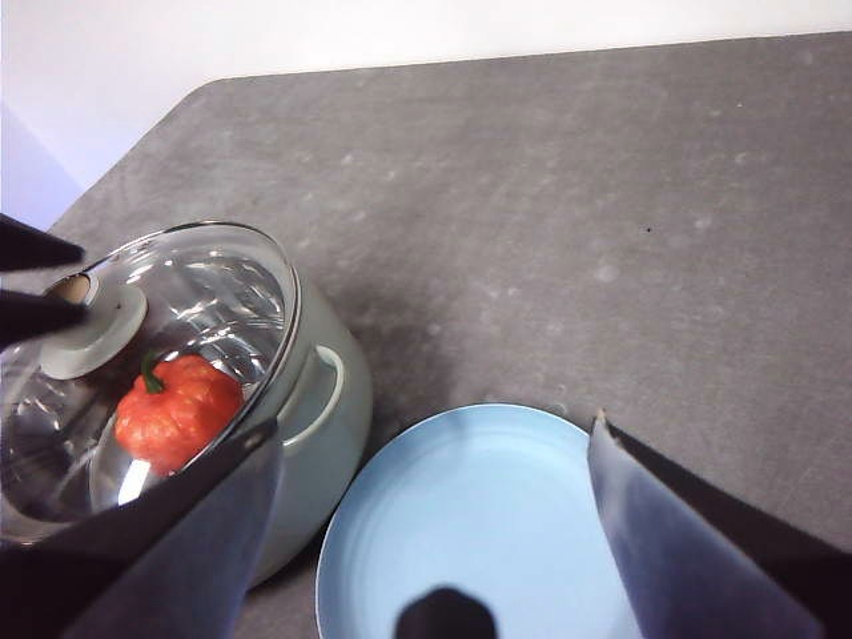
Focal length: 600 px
* **the blue plate at x=486, y=526 left-right offset:** right by 3.2cm
